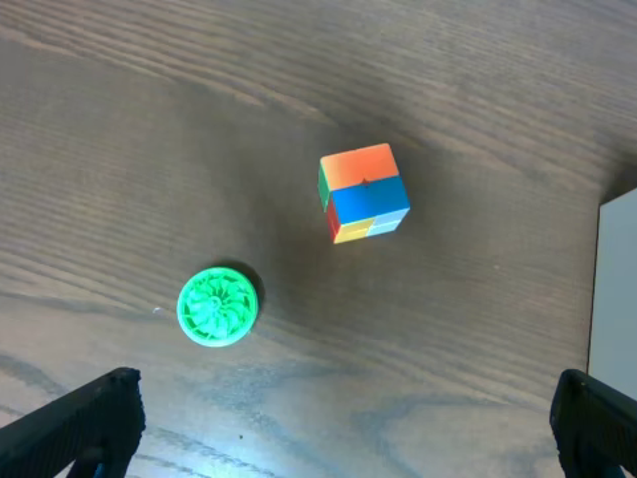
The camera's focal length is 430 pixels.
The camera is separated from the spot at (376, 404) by 29.6 cm.
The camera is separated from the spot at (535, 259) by 33.0 cm.
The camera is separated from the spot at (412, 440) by 29.1 cm.
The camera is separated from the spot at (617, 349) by 28.0 cm.
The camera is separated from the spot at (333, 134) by 34.9 cm.
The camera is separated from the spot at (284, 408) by 29.2 cm.
